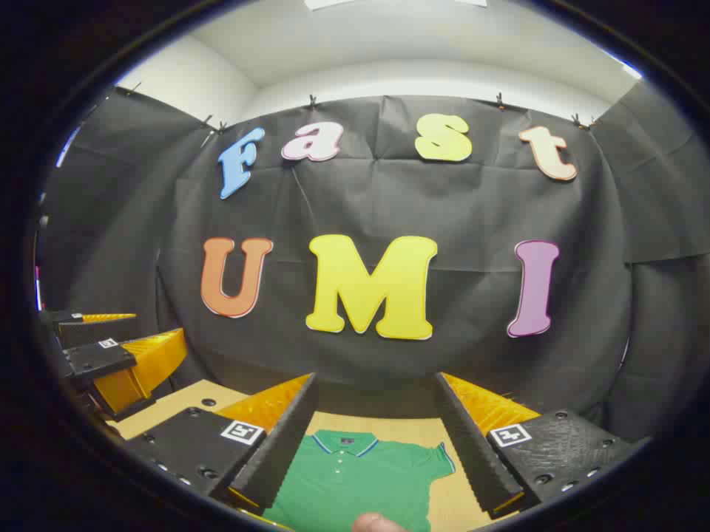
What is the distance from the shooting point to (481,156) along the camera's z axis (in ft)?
2.079

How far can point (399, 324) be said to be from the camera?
0.594m

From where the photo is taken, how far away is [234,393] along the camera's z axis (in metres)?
0.662

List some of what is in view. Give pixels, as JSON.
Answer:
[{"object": "person", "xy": [375, 523]}, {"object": "shirt", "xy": [356, 480]}]

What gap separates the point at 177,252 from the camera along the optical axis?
0.775 meters

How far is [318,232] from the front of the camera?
2.239 ft

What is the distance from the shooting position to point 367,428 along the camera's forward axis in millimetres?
555

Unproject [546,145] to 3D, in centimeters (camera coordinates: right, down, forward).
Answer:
(70.4, -53.7, 55.3)

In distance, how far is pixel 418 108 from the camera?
704 millimetres

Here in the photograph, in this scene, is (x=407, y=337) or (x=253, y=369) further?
(x=253, y=369)

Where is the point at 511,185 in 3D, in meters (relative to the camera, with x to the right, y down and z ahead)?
(0.488, -0.300, 0.592)

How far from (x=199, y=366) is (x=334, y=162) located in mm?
1005

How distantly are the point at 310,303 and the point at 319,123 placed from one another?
0.782 metres

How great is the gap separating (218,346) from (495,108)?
1518mm

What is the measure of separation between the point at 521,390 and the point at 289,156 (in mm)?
1225

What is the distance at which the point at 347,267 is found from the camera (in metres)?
0.641

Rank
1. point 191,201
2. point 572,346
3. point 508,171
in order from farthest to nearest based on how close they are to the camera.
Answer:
point 191,201
point 508,171
point 572,346
